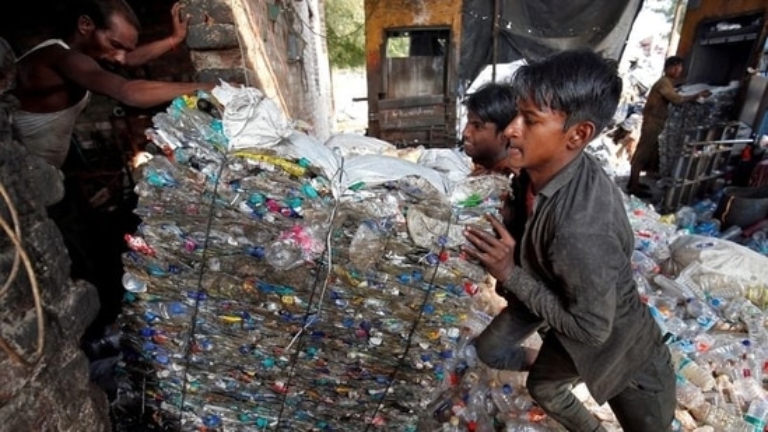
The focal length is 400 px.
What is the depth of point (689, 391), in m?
2.553
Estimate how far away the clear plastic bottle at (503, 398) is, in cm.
252.5
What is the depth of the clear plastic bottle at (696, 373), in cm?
270.5
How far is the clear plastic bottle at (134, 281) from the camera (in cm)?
166.9
